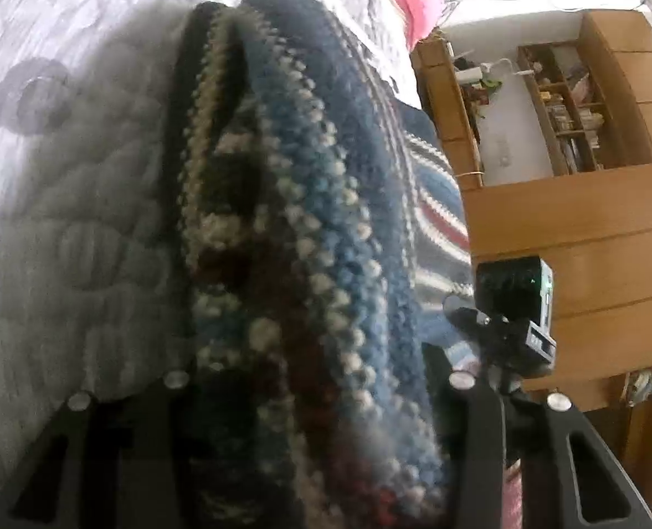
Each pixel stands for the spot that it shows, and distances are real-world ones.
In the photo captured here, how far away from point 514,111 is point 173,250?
295.2 centimetres

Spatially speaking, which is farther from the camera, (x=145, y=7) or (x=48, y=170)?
(x=145, y=7)

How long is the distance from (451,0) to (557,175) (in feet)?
4.852

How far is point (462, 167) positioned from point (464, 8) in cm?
121.3

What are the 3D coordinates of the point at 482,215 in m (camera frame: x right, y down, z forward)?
(0.902, -0.268, 1.808)

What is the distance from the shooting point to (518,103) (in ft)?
7.358

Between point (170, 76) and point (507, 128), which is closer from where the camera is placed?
point (170, 76)

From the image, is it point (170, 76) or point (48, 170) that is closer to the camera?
point (48, 170)

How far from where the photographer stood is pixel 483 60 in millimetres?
2268

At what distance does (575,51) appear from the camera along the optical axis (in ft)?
6.083

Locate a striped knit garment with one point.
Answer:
(296,226)

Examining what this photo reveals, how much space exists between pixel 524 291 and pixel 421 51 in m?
2.409

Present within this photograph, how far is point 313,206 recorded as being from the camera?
6.7cm

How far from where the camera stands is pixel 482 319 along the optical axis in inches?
8.36

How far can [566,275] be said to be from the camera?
60.97 inches

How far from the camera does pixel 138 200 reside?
3.63 inches

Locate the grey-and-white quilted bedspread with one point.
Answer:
(13, 93)

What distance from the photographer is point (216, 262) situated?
0.249 feet

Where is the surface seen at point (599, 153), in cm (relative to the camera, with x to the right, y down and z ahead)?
(203.6, -76.0, 181.4)
